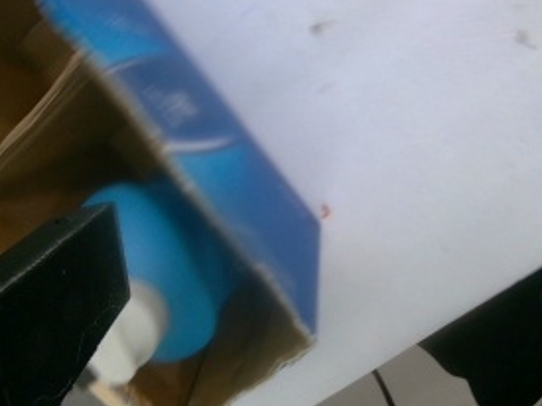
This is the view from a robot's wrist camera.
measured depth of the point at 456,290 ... 35 centimetres.
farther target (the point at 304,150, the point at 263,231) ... The point at 304,150.
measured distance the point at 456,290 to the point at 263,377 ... 22 centimetres.
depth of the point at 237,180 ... 22 centimetres.
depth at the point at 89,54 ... 16 centimetres.
